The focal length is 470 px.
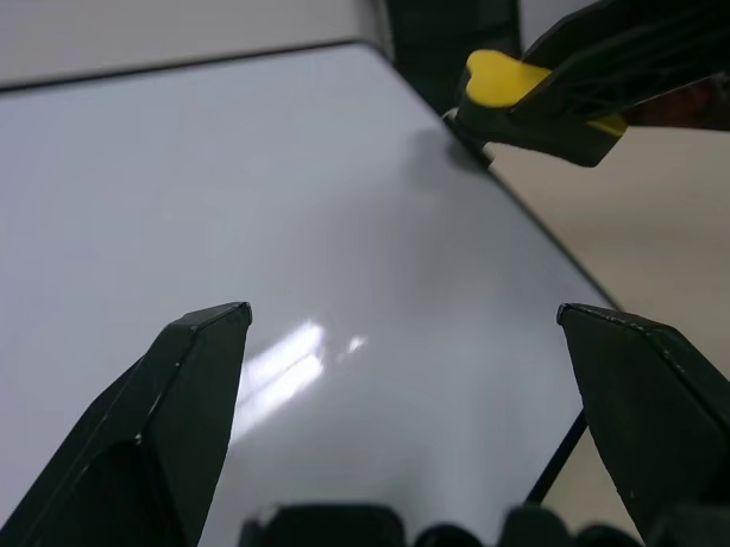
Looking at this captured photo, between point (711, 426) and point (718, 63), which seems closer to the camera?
point (711, 426)

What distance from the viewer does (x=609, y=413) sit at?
3.28 inches

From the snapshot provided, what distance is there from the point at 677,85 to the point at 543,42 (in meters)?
0.06

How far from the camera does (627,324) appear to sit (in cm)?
8.0

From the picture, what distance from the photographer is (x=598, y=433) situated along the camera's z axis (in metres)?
0.09

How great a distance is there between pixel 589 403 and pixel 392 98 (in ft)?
0.62

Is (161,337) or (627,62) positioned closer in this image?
(161,337)

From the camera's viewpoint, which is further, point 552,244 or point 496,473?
point 552,244

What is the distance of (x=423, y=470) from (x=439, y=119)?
17.6cm

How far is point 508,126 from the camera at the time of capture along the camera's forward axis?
0.602 feet

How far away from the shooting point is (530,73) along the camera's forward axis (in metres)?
0.18

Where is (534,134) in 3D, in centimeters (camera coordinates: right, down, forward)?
(6.7, -5.5, 18.5)

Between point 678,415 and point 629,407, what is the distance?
0.01 meters

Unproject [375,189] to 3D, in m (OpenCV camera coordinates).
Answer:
(0.004, -0.034, 0.192)

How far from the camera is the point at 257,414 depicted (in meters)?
0.13

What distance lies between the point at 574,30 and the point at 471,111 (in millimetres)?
49

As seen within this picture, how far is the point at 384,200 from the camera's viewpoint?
191mm

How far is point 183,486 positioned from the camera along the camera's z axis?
67mm

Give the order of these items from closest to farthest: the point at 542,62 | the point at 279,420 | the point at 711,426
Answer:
the point at 711,426
the point at 279,420
the point at 542,62

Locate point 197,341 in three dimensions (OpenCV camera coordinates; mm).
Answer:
(-26, 11, 74)

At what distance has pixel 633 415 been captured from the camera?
0.08 metres

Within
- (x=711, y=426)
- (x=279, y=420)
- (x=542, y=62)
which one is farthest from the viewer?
(x=542, y=62)
